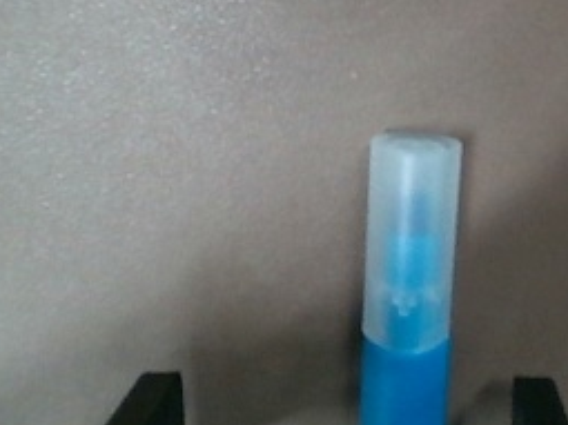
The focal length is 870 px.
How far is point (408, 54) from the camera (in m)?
0.151
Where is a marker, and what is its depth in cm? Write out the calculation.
Pixel: (413, 203)
Opposite edges: (362, 383), (446, 387)
Apparent size = sqrt((446 - 362)^2 + (387 - 383)^2) = 84 px
True size: about 1.5 cm
Depth = focal length * true size / apparent size = 870 * 1.5 / 84 = 15.5 cm
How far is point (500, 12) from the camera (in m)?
0.149
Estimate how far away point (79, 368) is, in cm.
16.4
